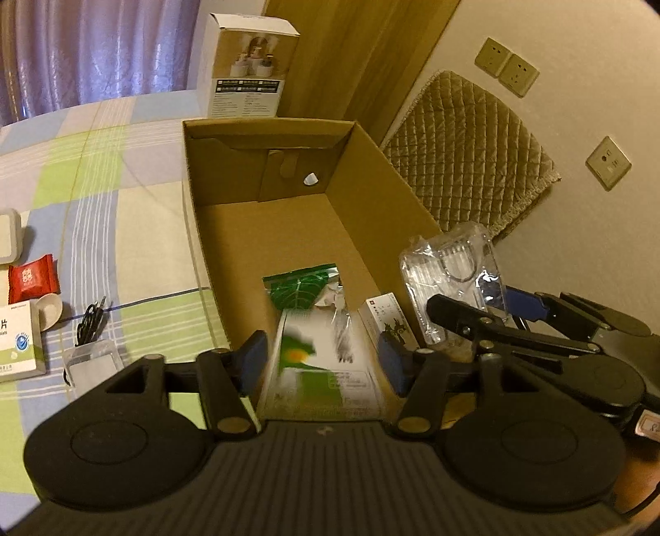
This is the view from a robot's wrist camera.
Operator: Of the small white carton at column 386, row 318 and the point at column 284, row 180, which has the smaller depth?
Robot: small white carton at column 386, row 318
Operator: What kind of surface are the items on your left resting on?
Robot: A checked cloth
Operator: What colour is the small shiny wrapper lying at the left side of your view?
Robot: The small shiny wrapper is red.
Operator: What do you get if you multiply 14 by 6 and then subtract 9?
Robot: You get 75, because 14 times 6 is 84 and 84 minus 9 is 75.
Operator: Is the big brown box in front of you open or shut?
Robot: Open at the top
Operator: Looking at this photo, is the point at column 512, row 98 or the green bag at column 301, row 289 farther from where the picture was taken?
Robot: point at column 512, row 98
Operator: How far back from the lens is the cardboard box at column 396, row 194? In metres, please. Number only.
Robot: 0.324
